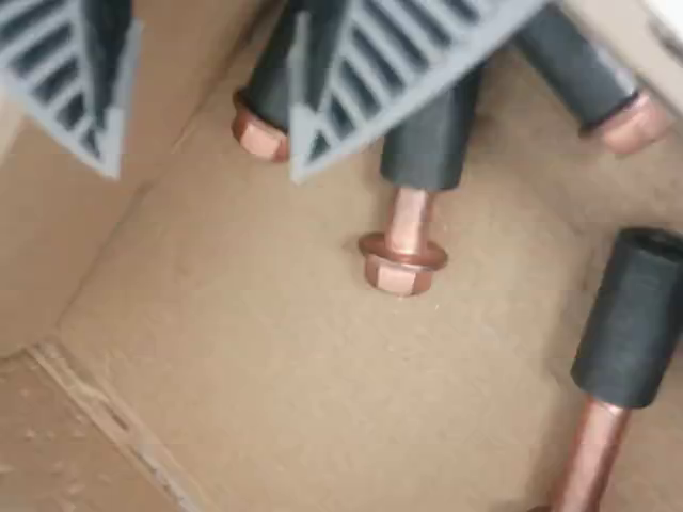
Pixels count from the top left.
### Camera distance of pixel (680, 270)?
0.099m.

